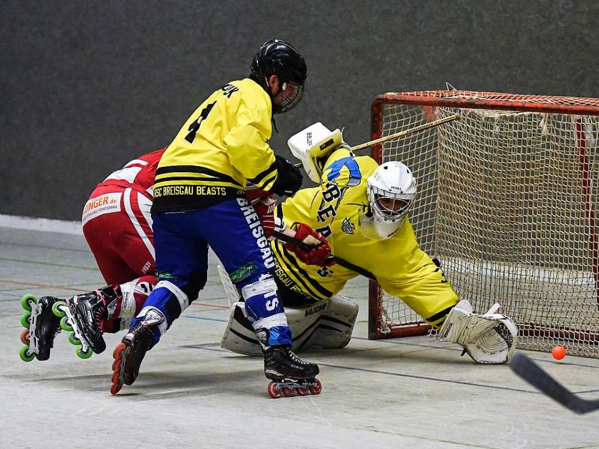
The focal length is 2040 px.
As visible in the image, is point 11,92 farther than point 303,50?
Yes

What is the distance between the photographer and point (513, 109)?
1094cm

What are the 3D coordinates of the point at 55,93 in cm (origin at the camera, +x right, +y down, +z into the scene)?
(-266, -142, 2228)

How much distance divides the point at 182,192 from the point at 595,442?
7.74 feet

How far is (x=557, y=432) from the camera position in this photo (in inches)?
300

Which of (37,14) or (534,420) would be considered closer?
(534,420)

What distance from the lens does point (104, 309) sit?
30.8ft

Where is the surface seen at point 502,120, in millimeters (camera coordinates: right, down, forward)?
(1408, -717, 14133)

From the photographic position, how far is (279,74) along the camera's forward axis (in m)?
9.09

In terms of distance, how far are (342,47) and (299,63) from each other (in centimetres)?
977

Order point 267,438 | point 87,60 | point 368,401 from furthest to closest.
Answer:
point 87,60 → point 368,401 → point 267,438

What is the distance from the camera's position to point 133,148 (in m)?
21.3

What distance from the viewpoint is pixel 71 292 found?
1459 cm

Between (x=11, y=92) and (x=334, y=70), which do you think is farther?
(x=11, y=92)

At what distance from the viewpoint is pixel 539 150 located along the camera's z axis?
1458cm

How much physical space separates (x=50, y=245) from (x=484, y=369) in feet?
34.2

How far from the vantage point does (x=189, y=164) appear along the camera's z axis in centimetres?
885

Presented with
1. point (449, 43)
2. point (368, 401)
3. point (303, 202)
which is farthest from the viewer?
point (449, 43)

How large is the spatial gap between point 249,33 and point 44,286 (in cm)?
545

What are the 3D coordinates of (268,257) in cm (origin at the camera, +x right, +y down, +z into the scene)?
(-13, 14, 893)

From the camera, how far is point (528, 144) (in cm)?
1595

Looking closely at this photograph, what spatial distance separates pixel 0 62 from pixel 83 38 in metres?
1.49

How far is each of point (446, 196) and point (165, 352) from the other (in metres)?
2.80
